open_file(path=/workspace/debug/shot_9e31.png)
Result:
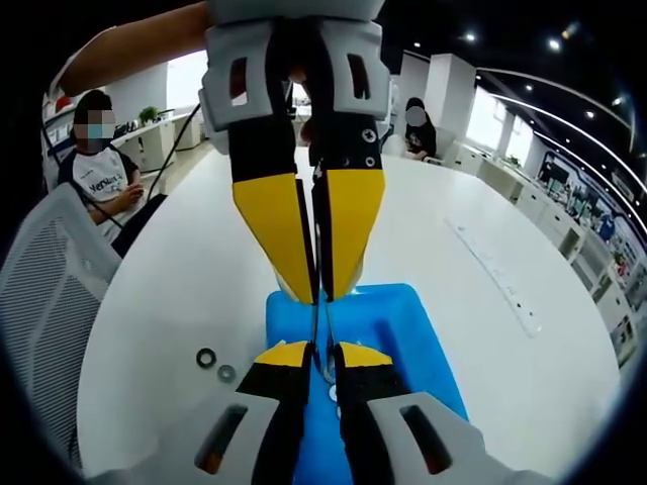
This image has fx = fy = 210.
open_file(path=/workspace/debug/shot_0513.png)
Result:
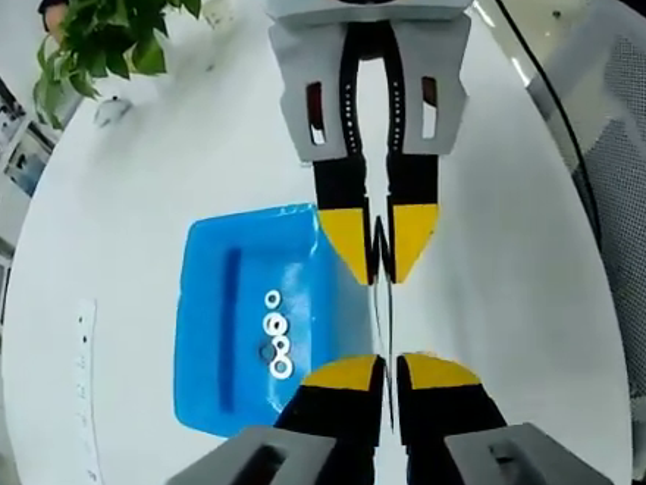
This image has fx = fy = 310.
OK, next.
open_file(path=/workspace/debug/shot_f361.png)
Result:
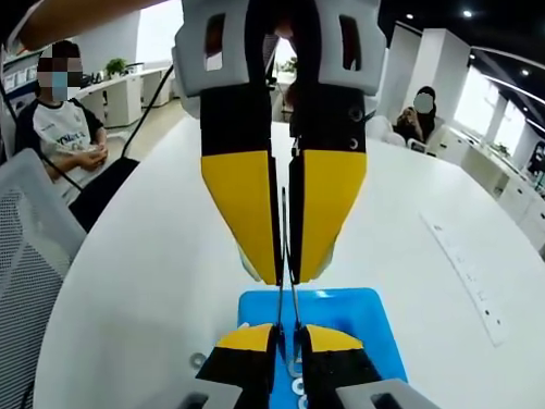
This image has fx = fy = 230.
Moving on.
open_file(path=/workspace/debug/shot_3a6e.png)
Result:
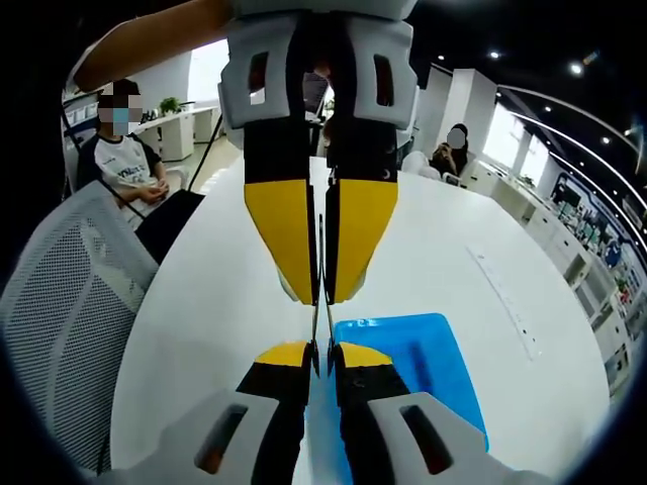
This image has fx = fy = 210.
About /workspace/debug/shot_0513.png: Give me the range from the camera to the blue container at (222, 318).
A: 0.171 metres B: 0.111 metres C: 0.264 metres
C: 0.264 metres

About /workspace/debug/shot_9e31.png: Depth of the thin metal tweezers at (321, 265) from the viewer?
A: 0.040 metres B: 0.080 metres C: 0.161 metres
B: 0.080 metres

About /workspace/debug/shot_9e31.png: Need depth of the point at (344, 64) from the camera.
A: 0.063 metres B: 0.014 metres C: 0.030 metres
A: 0.063 metres

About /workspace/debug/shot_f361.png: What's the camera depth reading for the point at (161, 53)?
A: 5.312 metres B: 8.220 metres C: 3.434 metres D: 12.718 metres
C: 3.434 metres

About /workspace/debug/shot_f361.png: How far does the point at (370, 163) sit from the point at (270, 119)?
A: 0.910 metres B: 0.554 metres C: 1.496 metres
B: 0.554 metres

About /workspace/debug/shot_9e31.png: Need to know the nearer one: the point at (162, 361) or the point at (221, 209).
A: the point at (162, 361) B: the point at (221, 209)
A: the point at (162, 361)

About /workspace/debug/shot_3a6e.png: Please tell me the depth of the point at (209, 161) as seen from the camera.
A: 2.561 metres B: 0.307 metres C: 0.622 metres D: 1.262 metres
A: 2.561 metres

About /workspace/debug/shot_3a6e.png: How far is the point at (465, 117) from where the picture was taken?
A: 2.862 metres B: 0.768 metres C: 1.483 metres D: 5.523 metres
A: 2.862 metres

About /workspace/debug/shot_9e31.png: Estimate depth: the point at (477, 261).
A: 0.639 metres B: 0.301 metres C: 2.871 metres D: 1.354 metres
B: 0.301 metres

